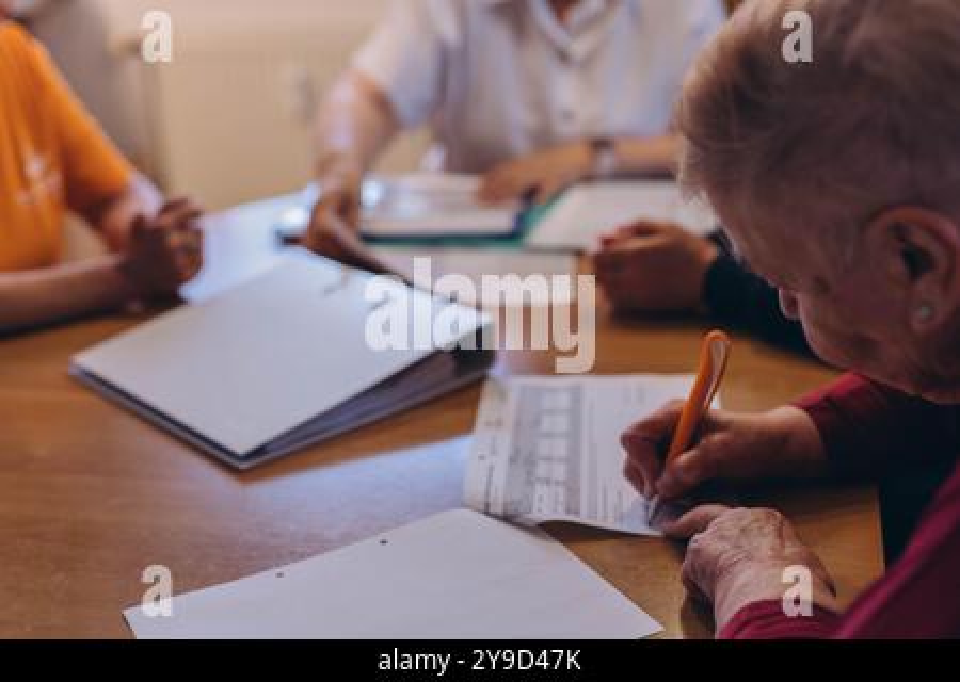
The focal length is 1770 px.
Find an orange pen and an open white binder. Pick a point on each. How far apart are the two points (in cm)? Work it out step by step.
Orange pen: at (698, 397), depth ≈ 119.7 cm
Open white binder: at (284, 361), depth ≈ 140.0 cm
Difference across the image ≈ 30.3 cm
Depth difference = 140.0 − 119.7 = 20.3 cm
Distance = √(difference across the image² + depth difference²) = √(30.3² + 20.3²) = 36.5 cm
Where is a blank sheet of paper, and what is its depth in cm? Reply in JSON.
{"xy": [414, 591], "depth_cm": 109.0}
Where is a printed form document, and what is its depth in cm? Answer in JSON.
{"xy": [564, 448], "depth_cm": 128.1}
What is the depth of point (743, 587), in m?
1.053
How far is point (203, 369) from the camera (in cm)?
142.0
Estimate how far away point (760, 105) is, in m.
1.012
